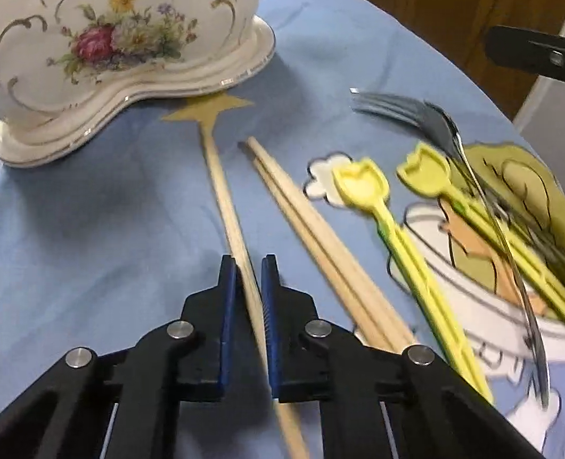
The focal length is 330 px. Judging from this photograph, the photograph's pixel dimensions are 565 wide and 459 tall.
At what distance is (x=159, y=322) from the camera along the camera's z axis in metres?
0.118

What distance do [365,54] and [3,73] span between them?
216 millimetres

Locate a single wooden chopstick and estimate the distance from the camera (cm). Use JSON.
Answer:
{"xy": [220, 179], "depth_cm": 14.8}

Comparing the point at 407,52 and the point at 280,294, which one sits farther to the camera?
the point at 407,52

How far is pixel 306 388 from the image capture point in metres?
0.072

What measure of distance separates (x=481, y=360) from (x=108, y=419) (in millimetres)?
137

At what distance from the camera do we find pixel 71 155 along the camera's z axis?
14.9 centimetres

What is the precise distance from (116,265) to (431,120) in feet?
0.556

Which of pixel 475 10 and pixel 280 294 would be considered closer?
pixel 280 294

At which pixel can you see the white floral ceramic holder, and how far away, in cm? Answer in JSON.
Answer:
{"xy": [89, 13], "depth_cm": 9.4}

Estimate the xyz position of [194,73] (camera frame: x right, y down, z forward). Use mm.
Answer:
(-44, -78, 148)

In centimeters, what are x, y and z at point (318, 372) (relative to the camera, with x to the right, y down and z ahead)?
(0.9, 3.5, 7.5)

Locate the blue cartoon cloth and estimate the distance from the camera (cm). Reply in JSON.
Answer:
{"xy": [62, 211], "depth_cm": 13.4}

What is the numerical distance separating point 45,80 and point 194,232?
0.314 ft

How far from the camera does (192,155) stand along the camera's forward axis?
155 mm

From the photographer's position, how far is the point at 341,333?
0.083m

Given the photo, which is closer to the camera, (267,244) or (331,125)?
(267,244)

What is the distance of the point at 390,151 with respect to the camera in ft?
0.531

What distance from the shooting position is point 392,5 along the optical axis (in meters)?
0.432

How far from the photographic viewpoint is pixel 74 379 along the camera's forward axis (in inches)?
2.30
